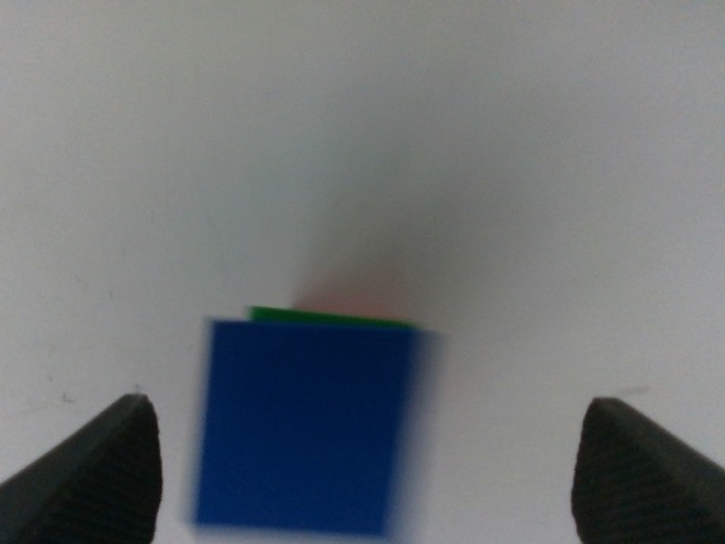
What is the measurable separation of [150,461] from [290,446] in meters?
0.079

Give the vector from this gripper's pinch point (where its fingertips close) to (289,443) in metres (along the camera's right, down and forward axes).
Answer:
(-0.020, 0.016, 0.073)

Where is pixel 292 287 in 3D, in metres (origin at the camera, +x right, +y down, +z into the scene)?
(-0.032, 0.007, 0.305)

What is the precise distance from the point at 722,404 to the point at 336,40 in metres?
0.236

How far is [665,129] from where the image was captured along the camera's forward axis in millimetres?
321

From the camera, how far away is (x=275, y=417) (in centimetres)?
19.3

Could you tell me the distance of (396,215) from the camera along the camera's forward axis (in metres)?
0.312

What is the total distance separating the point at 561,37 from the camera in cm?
32.3

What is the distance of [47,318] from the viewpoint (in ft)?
0.972

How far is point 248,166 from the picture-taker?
1.017ft

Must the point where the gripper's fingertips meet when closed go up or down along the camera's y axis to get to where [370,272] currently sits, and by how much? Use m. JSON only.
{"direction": "up", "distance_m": 0.032}

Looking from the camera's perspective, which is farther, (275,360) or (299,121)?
(299,121)

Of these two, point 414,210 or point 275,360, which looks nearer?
point 275,360

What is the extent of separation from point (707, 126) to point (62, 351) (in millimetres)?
307

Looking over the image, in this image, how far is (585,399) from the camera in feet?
1.004

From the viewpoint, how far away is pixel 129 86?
0.310m

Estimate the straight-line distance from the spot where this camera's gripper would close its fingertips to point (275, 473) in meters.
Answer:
0.079

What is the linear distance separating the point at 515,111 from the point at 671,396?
0.144 m

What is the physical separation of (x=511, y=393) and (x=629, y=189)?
0.106 metres

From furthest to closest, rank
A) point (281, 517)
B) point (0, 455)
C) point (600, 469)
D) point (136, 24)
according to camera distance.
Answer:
1. point (136, 24)
2. point (0, 455)
3. point (281, 517)
4. point (600, 469)

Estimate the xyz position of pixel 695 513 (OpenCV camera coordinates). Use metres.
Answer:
(0.040, 0.029, 0.086)

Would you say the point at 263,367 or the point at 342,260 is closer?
the point at 263,367

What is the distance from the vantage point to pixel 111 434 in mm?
99

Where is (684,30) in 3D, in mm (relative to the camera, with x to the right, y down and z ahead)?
(148, -111, 326)

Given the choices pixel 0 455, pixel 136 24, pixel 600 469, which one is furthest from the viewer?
pixel 136 24

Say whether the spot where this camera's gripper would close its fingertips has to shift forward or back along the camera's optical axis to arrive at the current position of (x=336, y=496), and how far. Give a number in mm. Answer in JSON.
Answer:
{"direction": "forward", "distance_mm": 71}

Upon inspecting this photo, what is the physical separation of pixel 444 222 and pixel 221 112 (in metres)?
0.114
